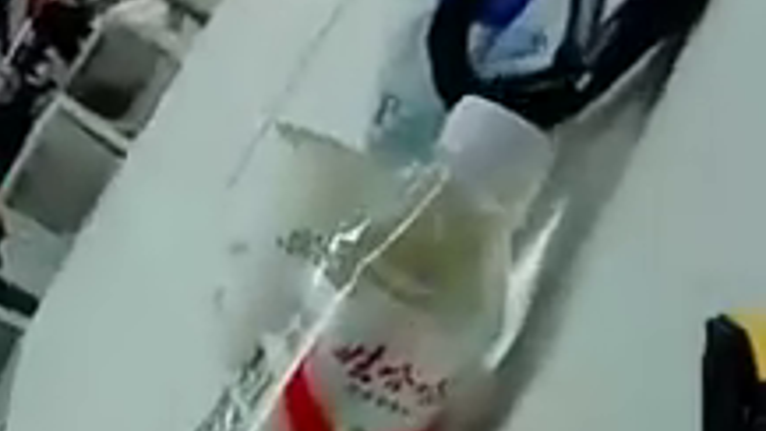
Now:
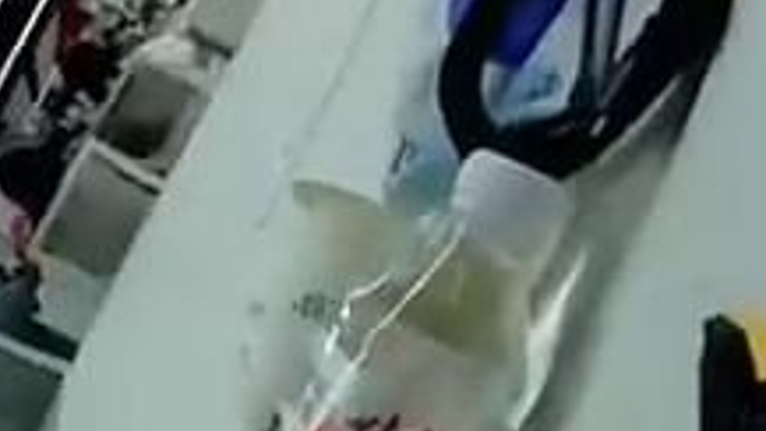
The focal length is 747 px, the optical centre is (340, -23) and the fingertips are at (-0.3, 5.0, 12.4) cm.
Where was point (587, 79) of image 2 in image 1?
[573, 40]
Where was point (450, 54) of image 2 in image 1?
[438, 14]
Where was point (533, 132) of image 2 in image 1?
[518, 85]
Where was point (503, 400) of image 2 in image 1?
[481, 340]
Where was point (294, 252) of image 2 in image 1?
[274, 198]
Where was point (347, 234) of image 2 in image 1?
[330, 179]
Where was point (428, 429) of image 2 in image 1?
[409, 363]
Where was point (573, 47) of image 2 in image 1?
[560, 10]
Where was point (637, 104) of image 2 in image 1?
[621, 63]
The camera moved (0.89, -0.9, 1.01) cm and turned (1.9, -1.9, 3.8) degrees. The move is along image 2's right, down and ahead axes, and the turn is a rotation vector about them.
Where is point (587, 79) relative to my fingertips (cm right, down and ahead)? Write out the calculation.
Match in image 1: (573, 40)
Lens distortion: small
Corrected for the turn = (573, 40) rotated by (-1.9, 1.9, -3.8) degrees = (606, 49)
Shift in y = 49 - 79 = -30 px
Pixels from centre = 49 - (-23) = 72 px
Depth = (focal length * move down - pixels from centre * move ahead) / shift = (747 * (-0.9) - 72 * 1.01) / (-30) = (-672.3 - 72.72) / (-30) = -745.02 / (-30) = 24.8 cm
Right of the camera: about 8.6 cm
Down from the camera: about 3.5 cm
From the fingertips = (right, down, depth) - fingertips = (8.6, 3.5, 24.8) - (-0.3, 5.0, 12.4) = (8.9, -1.5, 12.4) cm
Between the fingers? no
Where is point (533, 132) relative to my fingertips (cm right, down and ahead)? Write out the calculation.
Match in image 1: (518, 85)
Lens distortion: too large to triangulate
Depth: about 23.3 cm
Right of the camera: about 6.3 cm
Down from the camera: about 5.0 cm
From the fingertips = (right, down, depth) - fingertips = (6.3, 5.0, 23.3) - (-0.3, 5.0, 12.4) = (6.6, 0.0, 10.9) cm
Between the fingers? no
